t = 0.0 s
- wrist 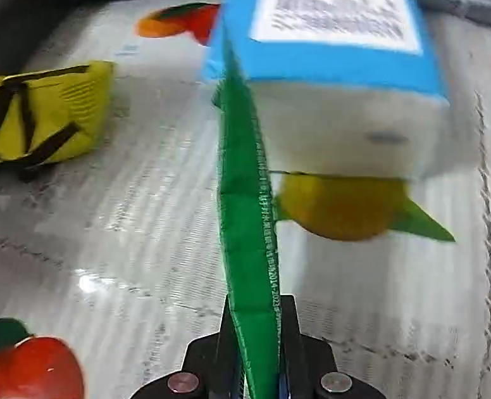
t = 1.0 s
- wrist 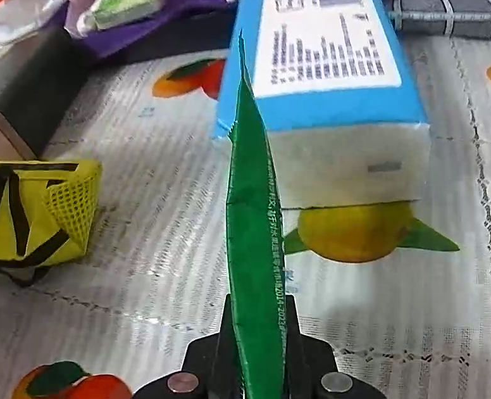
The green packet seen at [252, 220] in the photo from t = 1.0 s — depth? 8.4 cm
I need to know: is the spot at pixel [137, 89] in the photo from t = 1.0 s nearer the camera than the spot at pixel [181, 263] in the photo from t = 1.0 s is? No
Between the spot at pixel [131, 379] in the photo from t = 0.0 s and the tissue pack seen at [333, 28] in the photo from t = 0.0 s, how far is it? 15.3 cm
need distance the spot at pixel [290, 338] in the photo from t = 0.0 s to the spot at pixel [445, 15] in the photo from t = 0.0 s 25.1 cm
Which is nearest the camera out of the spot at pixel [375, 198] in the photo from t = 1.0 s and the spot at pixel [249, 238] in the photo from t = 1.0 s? The spot at pixel [249, 238] in the photo from t = 1.0 s
